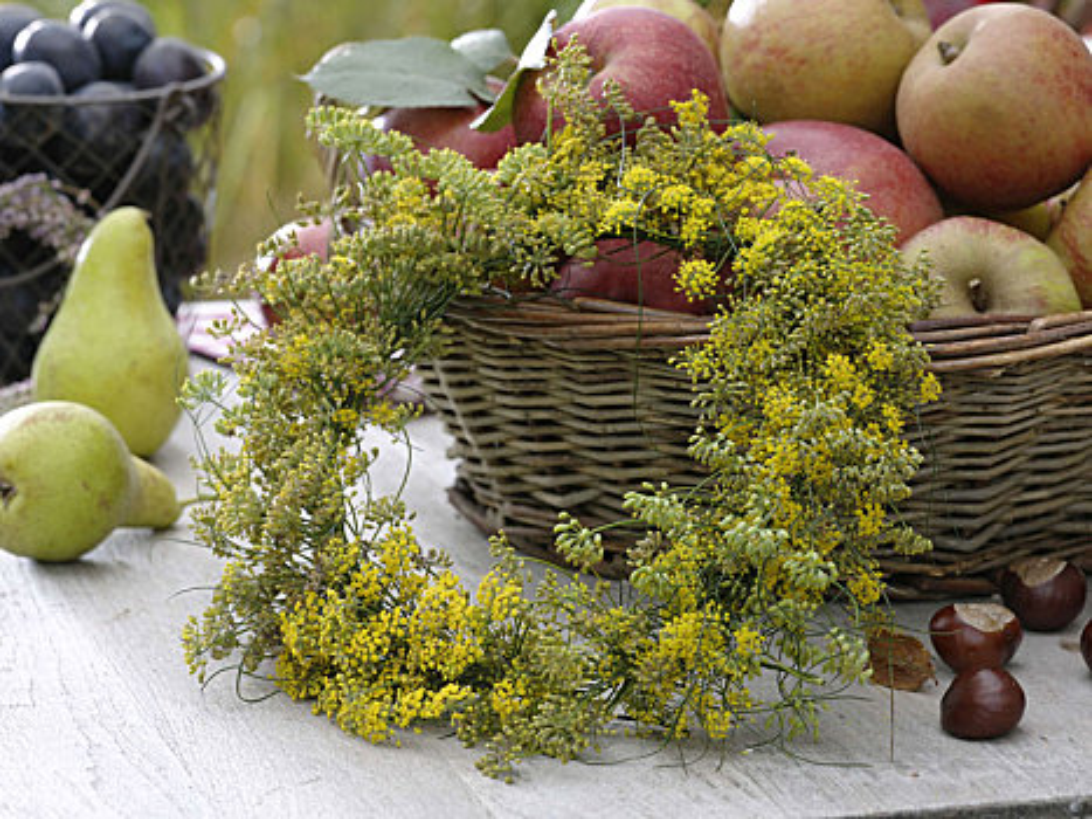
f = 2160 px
- Give an estimate of the overall length of the chestnut at pixel [976, 635].
- about 3.1 centimetres
- Give an estimate of the overall length of the yellow-green apple at pixel [992, 270].
- about 6.4 centimetres
- Give an estimate of the overall length of the green pear at pixel [115, 335].
- about 9.8 centimetres
- Can you estimate how wide the yellow flower cluster at pixel [697, 546] actually is?
- about 25.4 centimetres
- How far is the yellow flower cluster at pixel [697, 546] from me, looking through this camera?
- about 66.0 centimetres
- I need the actual distance from the yellow-green apple at pixel [992, 270] to the green pear at pixel [115, 335], not the on-screen one.
- about 36.0 centimetres
